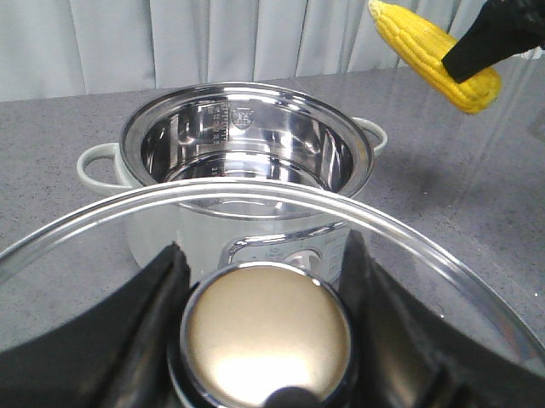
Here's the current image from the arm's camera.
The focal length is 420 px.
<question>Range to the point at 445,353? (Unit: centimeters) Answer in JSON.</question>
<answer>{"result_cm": 7.0}</answer>
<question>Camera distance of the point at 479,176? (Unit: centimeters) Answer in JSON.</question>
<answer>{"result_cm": 62.7}</answer>
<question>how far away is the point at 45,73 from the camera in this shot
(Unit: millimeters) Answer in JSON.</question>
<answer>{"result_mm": 662}</answer>
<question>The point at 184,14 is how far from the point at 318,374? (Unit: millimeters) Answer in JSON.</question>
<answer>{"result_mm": 695}</answer>
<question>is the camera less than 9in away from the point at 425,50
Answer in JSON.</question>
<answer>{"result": false}</answer>
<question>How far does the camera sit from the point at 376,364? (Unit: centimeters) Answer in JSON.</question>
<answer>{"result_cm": 8.6}</answer>
